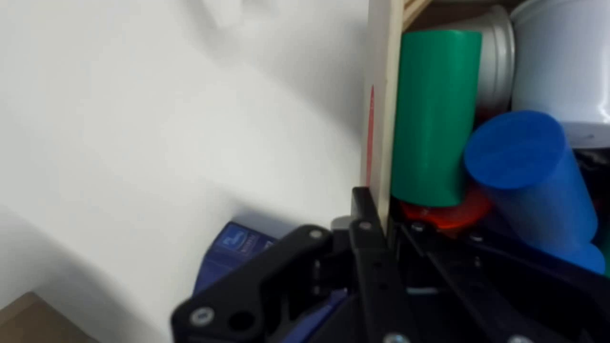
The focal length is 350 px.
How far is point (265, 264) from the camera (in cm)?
10.4
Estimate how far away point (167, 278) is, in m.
0.254
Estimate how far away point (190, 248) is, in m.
0.244
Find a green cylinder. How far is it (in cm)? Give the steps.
Pixel: (439, 53)
Edge pixels: (427, 205), (442, 30)
Span in the image = √((442 − 427)² + (205 − 30)²) = 176 px
Actual span ≈ 6.3 cm
Depth = focal length × actual span ÷ span in the image = 350 × 6.3 ÷ 176 = 12.5 cm
